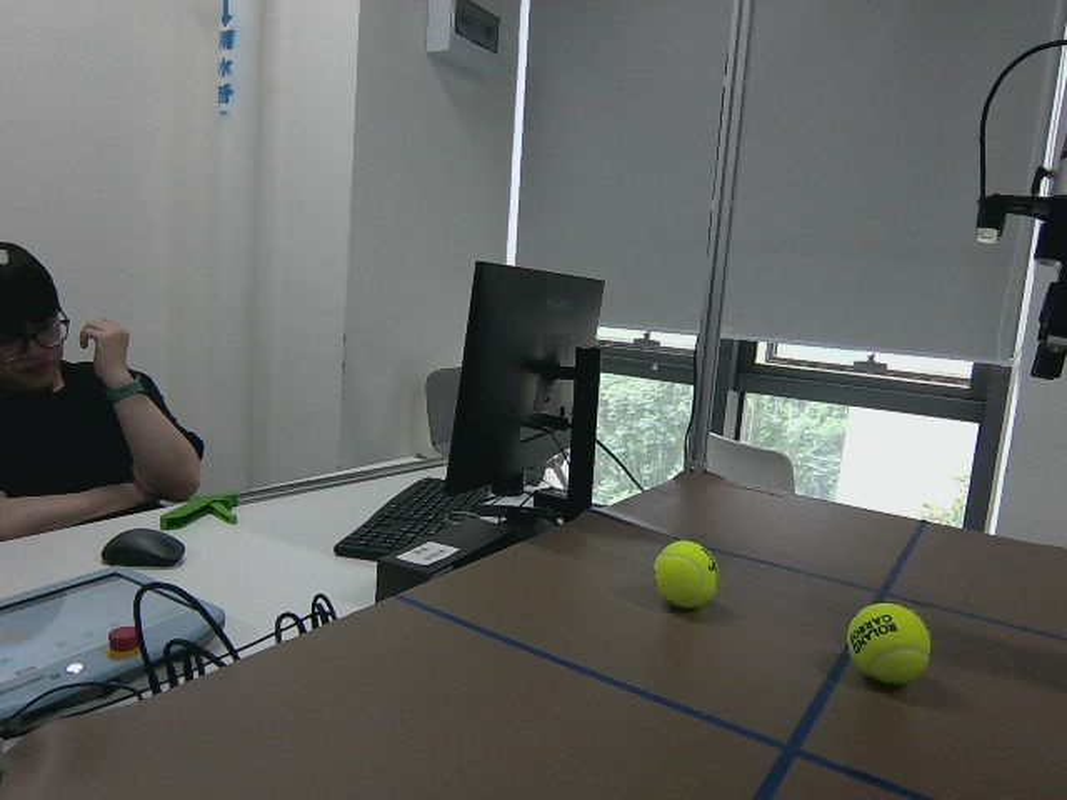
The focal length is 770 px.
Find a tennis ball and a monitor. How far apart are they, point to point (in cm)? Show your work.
Tennis ball: at (887, 632), depth ≈ 66.4 cm
Monitor: at (527, 392), depth ≈ 120.4 cm
Gap across the image ≈ 38.0 cm
Depth gap = 120.4 - 66.4 = 54.0 cm
Distance = √(gap across the image² + depth gap²) = √(38.0² + 54.0²) = 66.0 cm
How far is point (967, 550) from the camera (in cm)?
109.2
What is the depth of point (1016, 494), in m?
2.15
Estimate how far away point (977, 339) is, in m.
2.27
